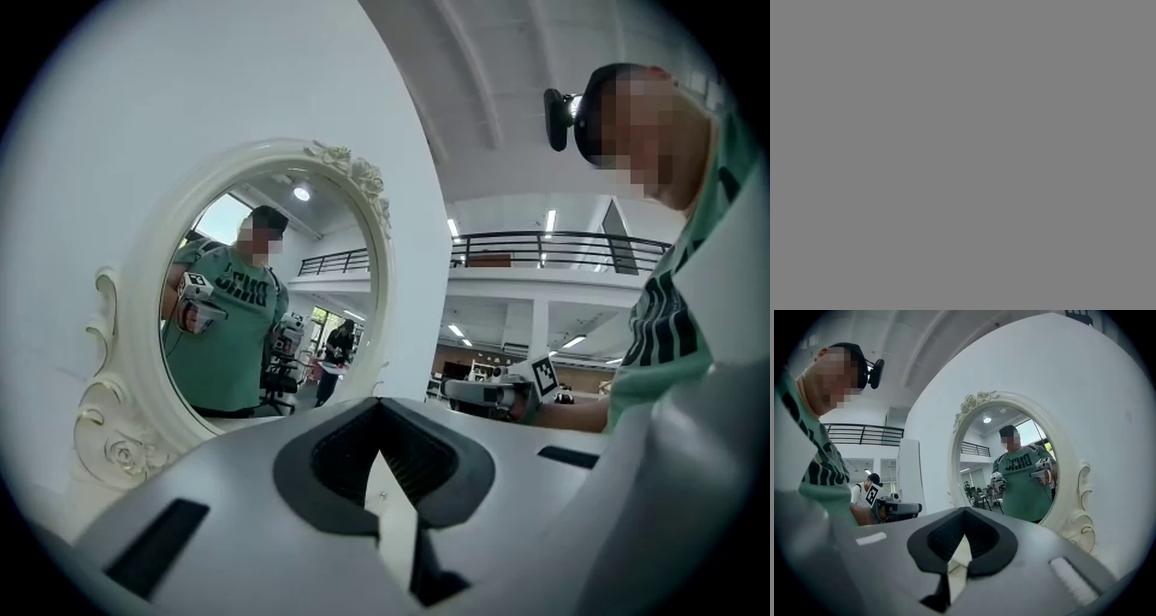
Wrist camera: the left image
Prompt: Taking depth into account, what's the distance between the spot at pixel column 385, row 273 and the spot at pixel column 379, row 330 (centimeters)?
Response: Approximately 15.7 centimeters.

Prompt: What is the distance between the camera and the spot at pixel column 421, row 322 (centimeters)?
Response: The depth is 76.1 centimeters.

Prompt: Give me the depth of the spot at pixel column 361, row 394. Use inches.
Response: 17.7 inches.

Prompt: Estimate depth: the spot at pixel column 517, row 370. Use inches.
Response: Its depth is about 9.4 inches.

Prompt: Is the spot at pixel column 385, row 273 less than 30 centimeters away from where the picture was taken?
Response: no

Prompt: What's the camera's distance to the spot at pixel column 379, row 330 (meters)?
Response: It's about 0.494 meters away.

